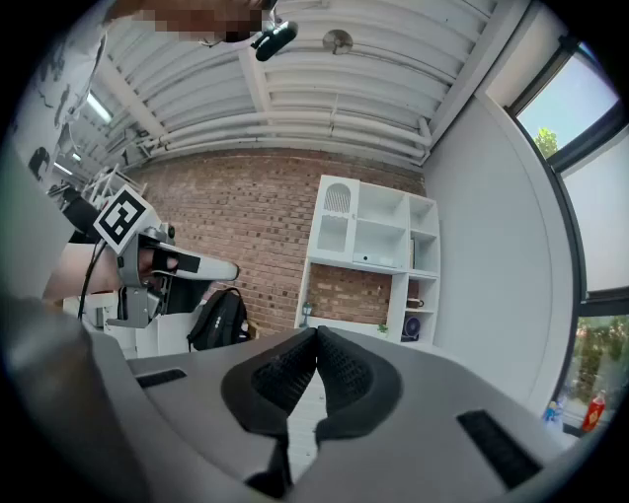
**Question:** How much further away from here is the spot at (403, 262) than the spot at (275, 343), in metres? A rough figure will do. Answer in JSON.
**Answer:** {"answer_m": 1.0}

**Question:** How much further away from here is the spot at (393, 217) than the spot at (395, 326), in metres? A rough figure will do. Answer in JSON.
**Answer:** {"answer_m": 0.3}

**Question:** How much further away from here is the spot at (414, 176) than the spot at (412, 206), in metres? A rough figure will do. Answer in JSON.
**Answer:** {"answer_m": 0.4}

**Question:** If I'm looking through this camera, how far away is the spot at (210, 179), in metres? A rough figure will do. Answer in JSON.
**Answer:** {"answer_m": 1.6}

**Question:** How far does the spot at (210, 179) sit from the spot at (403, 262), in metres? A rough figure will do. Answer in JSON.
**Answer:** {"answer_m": 2.3}

